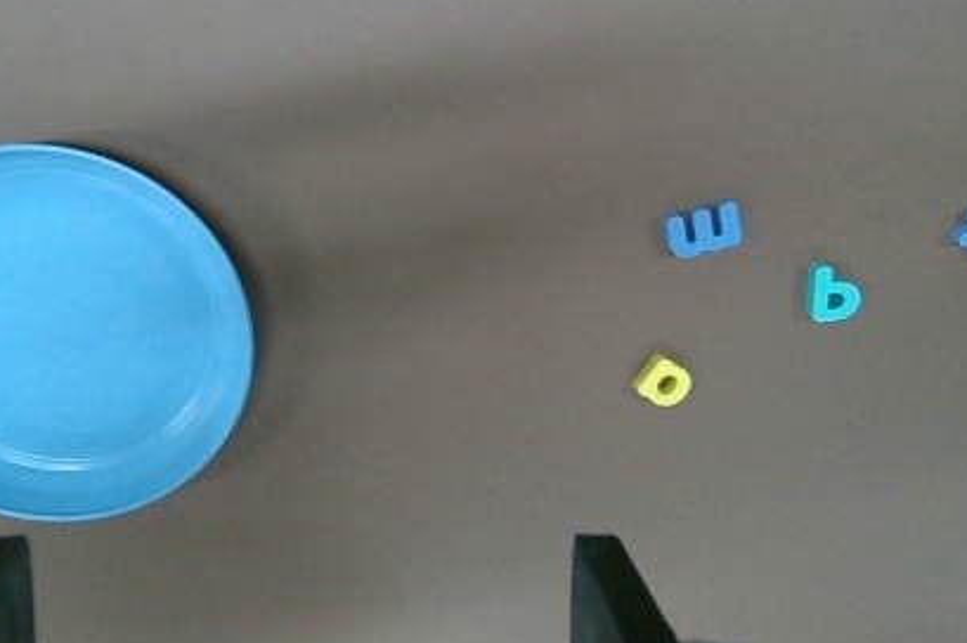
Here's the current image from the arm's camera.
Q: Ignoring left-right and up-down, how far ahead of the fingers along the gripper's axis is the blue plate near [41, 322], in centimetres? Format: JSON
A: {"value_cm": 29.2}
Q: In which direction and by how much should the end effector translate sideways to align with the blue plate, in centimetres? Format: JSON Positive means right.
A: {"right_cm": -15.0}
